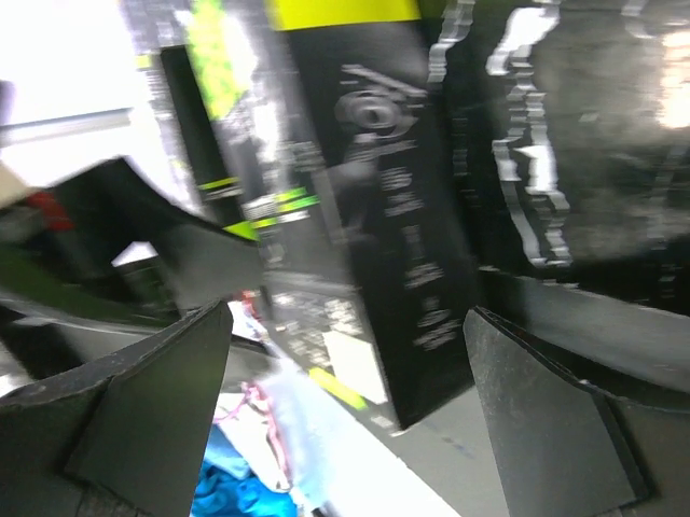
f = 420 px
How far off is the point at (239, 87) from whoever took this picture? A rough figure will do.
16 centimeters

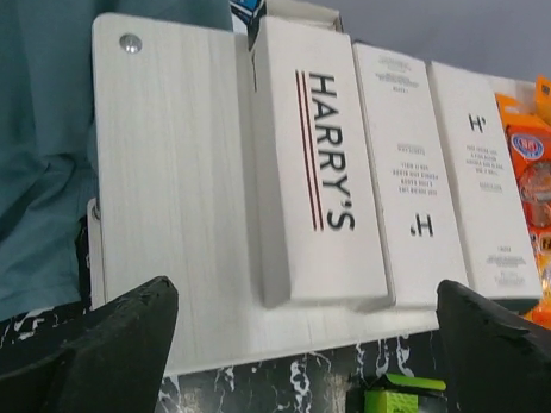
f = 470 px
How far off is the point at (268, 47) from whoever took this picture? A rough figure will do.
26 centimeters

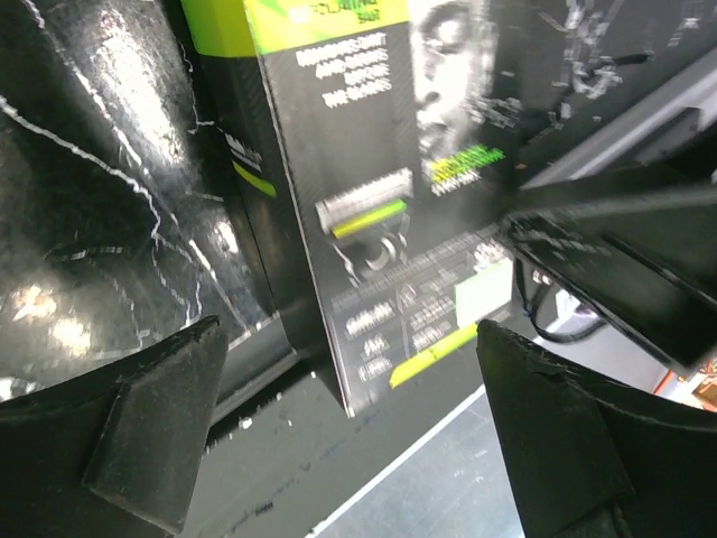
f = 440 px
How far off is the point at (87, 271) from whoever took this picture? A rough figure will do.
16 centimeters

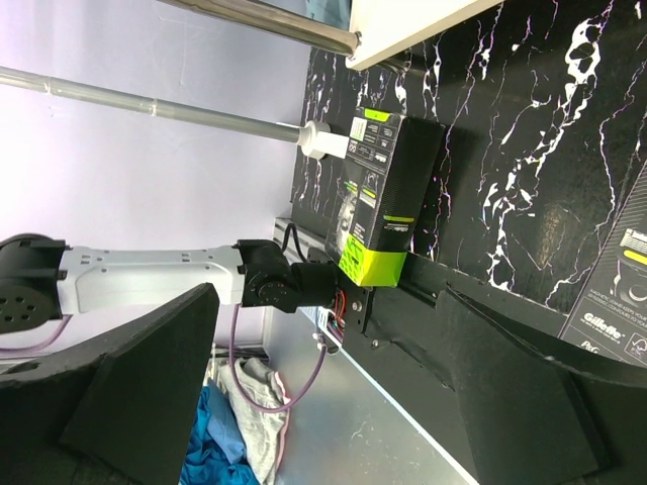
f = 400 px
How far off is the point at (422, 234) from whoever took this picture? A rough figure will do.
42 centimeters

